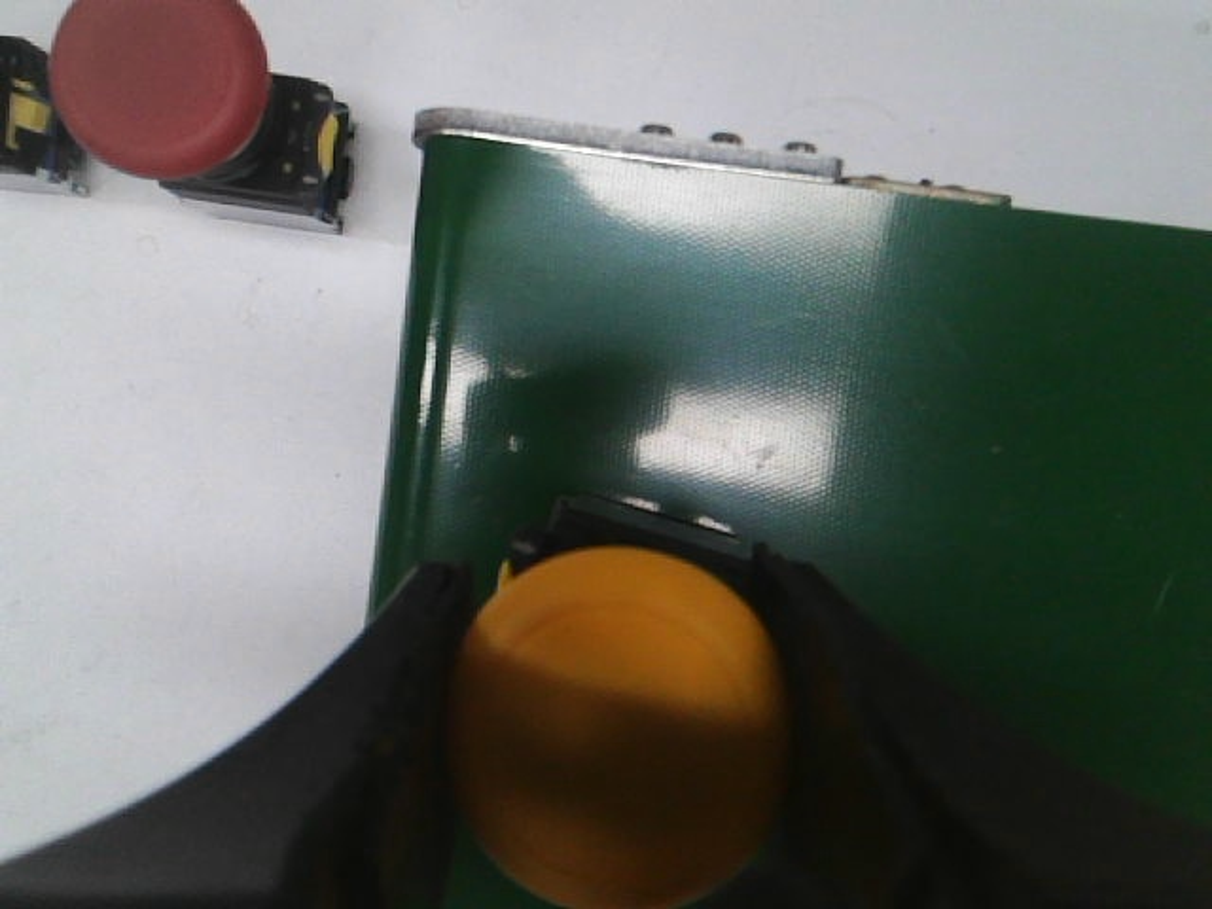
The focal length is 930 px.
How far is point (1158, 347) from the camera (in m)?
0.176
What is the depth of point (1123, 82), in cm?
24.6
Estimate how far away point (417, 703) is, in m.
0.091
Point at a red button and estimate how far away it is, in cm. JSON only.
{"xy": [158, 80], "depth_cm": 16.7}
